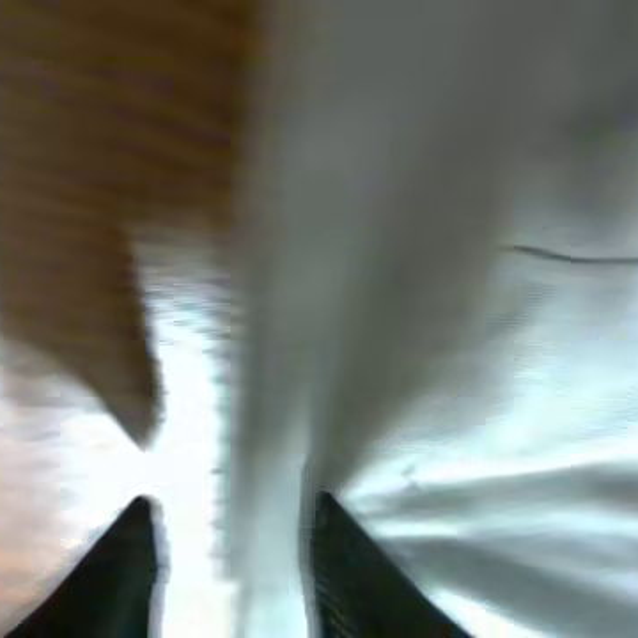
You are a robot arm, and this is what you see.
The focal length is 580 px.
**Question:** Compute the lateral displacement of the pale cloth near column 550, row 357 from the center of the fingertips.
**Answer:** 6.1 cm right, roughly.

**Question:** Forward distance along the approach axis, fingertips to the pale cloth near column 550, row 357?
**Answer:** 2.4 cm forward.

